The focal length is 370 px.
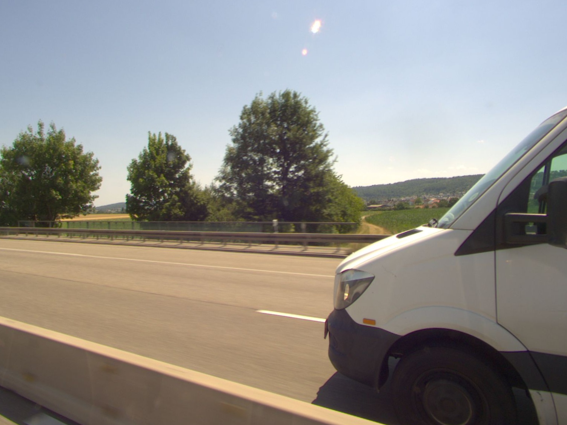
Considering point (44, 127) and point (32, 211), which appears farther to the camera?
point (32, 211)

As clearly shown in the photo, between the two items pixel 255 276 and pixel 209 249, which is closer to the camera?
pixel 255 276

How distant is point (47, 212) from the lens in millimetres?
32487

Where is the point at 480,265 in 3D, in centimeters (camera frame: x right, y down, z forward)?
(123, 32, 244)

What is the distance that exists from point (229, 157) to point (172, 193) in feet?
33.3

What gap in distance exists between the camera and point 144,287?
7.78 meters

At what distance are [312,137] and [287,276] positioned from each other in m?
18.1

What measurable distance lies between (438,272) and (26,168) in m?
34.5

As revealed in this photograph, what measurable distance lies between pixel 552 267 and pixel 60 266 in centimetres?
1238

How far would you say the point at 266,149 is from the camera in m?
26.5

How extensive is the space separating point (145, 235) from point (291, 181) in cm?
1205

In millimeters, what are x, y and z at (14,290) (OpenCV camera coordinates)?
(-5599, 1571, 7278)

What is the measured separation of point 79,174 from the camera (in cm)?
3136

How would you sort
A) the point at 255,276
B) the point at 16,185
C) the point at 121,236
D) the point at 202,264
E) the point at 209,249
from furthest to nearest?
the point at 16,185, the point at 121,236, the point at 209,249, the point at 202,264, the point at 255,276

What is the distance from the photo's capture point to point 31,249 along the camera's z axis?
53.6 feet

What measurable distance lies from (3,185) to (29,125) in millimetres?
7450

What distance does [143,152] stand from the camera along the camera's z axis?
31.2 meters

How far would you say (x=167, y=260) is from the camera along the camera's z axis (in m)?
12.9

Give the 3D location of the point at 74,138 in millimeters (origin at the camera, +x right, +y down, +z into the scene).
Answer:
(-19111, -6506, 32364)

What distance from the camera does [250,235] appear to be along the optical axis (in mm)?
15659

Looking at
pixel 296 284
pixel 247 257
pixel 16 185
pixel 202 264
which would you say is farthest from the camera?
pixel 16 185

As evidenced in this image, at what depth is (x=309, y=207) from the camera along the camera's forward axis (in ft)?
97.6

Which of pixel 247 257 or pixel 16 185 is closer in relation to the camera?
pixel 247 257
